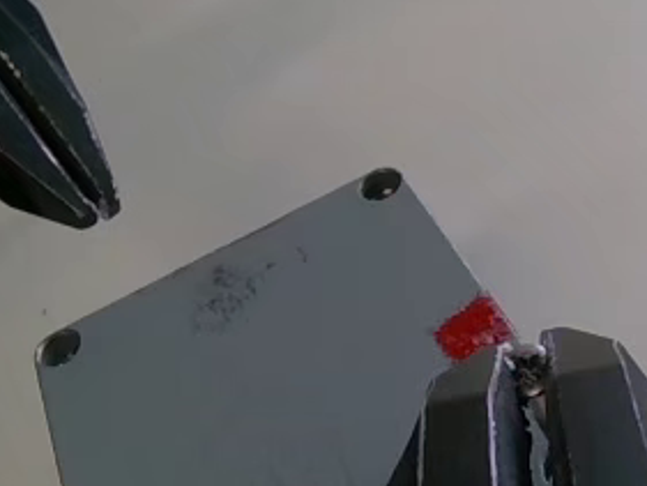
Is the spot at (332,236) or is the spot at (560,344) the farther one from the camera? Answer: spot at (332,236)
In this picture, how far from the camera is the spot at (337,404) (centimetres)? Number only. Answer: 12.6
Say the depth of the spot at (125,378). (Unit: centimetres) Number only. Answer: 13.8
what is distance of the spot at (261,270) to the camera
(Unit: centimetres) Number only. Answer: 14.8
